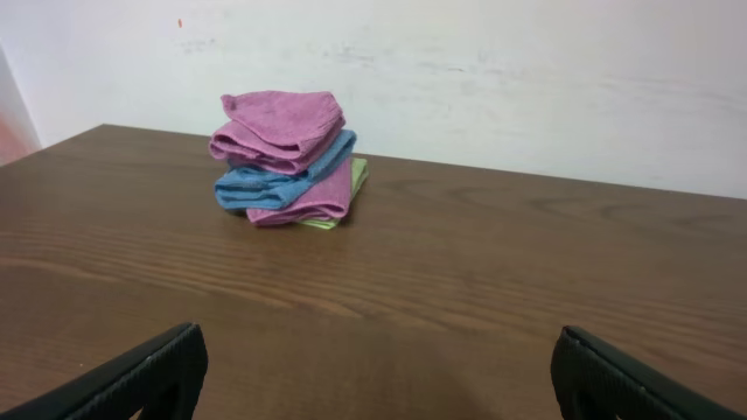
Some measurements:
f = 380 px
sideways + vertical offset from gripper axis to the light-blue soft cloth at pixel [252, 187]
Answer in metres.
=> Move the gripper 0.131 metres left and 0.084 metres down.
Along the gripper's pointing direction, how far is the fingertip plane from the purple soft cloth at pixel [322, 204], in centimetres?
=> The purple soft cloth at pixel [322, 204]: 30.0 centimetres.
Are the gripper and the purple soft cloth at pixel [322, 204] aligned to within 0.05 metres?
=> No.
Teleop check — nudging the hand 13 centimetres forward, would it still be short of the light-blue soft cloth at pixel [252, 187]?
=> Yes.
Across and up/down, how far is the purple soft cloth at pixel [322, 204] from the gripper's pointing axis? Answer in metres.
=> Aligning the claw with the purple soft cloth at pixel [322, 204] in the gripper's own frame takes 0.057 metres left and 0.102 metres down.
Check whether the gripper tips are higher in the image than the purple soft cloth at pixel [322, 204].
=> No.
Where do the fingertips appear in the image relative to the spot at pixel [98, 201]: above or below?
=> In the image, the fingertips are below the spot at pixel [98, 201].
